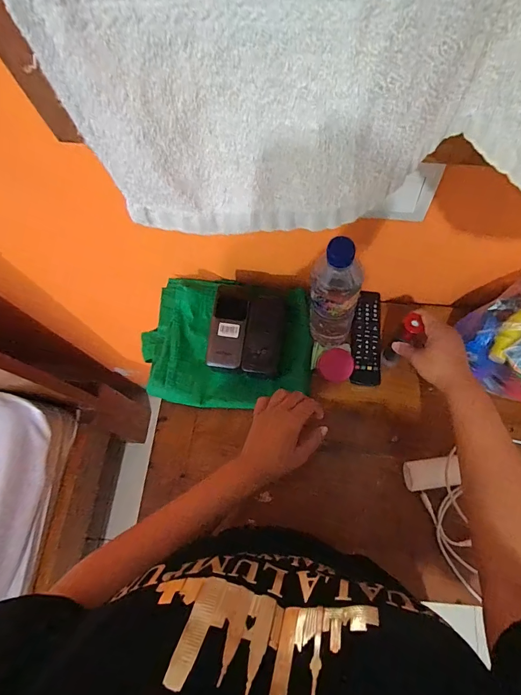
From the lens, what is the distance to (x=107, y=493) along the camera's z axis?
1.106 m

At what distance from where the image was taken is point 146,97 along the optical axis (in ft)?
0.592

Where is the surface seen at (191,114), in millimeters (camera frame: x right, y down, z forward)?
(-31, -110, 191)

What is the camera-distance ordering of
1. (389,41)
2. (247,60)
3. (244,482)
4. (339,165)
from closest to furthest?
(389,41)
(247,60)
(339,165)
(244,482)

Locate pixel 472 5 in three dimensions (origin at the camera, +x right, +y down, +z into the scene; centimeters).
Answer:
(8.8, -13.9, 15.1)

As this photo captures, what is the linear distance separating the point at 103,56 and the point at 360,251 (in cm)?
40.5

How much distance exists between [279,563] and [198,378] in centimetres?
35.6

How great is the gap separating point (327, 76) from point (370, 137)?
0.036 m

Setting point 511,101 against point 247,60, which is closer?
point 247,60

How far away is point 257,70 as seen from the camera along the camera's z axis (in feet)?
0.552

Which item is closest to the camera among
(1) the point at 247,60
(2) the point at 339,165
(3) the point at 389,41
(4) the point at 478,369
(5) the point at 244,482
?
(3) the point at 389,41

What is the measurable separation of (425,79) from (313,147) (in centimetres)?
5.7

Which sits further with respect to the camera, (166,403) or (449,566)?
(166,403)

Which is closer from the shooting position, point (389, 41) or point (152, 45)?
point (389, 41)

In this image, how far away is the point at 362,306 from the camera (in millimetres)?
607

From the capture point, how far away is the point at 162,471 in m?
0.564

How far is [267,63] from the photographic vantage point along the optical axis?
0.538ft

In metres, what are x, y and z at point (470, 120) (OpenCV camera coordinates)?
(0.137, -0.145, 0.234)

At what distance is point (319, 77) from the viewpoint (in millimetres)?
161

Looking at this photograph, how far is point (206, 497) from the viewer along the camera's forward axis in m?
0.414

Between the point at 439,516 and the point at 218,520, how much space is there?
30.5cm

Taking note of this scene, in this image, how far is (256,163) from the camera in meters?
0.208

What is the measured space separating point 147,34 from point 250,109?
0.047 m
